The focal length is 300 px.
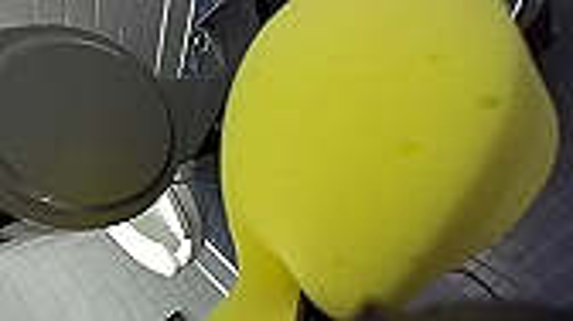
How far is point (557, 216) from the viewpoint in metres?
0.650

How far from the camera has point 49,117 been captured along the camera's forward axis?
0.161m

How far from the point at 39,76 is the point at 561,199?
89.1cm

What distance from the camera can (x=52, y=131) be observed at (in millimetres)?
161

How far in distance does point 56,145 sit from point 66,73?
0.043m

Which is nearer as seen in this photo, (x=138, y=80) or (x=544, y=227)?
(x=138, y=80)

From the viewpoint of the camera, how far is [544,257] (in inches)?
26.87

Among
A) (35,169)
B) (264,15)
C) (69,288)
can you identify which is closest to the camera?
(35,169)

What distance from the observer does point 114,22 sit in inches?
43.66

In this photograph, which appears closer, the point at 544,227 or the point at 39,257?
the point at 544,227

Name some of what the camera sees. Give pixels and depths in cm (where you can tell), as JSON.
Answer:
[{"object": "lid", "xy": [80, 128], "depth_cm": 17.0}, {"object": "yellow sponge", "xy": [383, 145]}]

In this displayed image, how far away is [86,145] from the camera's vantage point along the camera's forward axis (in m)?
0.172

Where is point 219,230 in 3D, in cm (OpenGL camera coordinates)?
(-23.6, -27.2, -120.3)

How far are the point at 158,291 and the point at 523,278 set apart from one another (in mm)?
1194

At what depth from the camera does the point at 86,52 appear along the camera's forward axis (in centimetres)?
17.9

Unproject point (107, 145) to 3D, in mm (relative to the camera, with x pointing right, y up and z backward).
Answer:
(-104, 11, -181)

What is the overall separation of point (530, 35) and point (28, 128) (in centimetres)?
57.1

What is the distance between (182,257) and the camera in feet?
2.616
